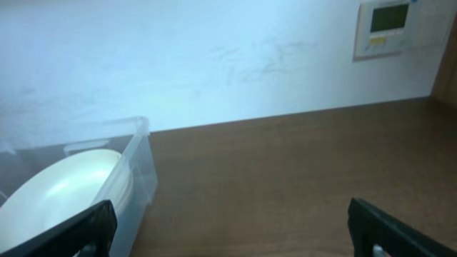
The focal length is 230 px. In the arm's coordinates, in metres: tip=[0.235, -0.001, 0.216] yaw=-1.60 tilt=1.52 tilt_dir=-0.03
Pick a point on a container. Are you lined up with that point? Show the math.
Container: pixel (119, 135)
Where the gripper would land if it went straight down: below the picture
Gap right in the picture ≈ -0.224 m
Gap up in the picture ≈ 0.320 m
Picture right, in the arm's axes = (cos(yaw), sin(yaw)) = (cos(-1.60), sin(-1.60)) = (-0.029, -1.000)
Picture up, in the arm's axes = (-sin(yaw), cos(yaw)) = (1.000, -0.029)
Move = gap right × picture right + gap up × picture up = -0.224 × (-0.029, -1.000) + 0.320 × (1.000, -0.029) = (0.326, 0.215) m
Goal = tip + move = (0.235, -0.001) + (0.326, 0.215) = (0.561, 0.214) m
Length of the move = √(0.326² + 0.215²) = 0.391 m
Lined up (within 0.02 m)? 0.391 ≥ 0.02, so no
